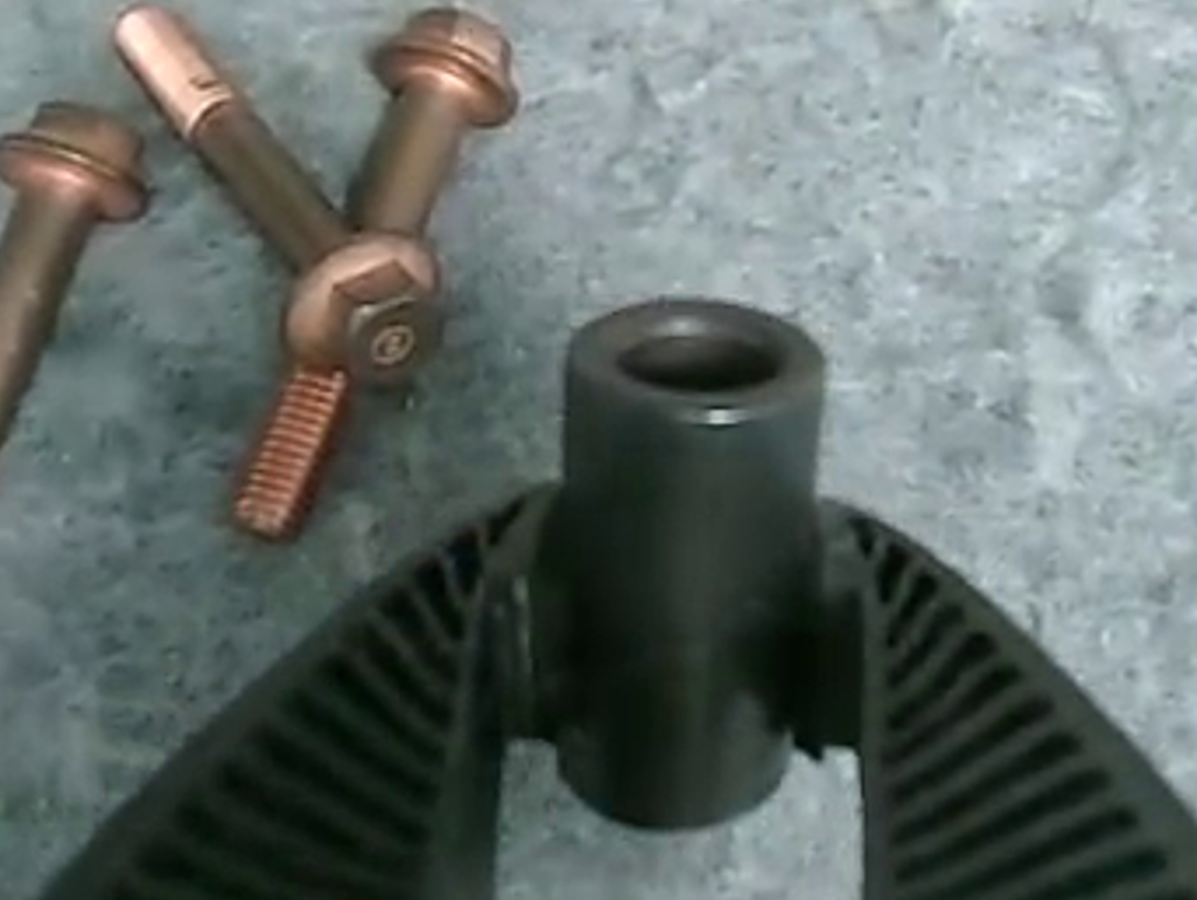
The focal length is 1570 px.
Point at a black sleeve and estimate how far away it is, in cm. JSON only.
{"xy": [691, 428], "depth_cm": 11.1}
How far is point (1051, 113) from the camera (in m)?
0.232
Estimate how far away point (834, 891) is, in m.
0.175
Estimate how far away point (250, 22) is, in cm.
23.3
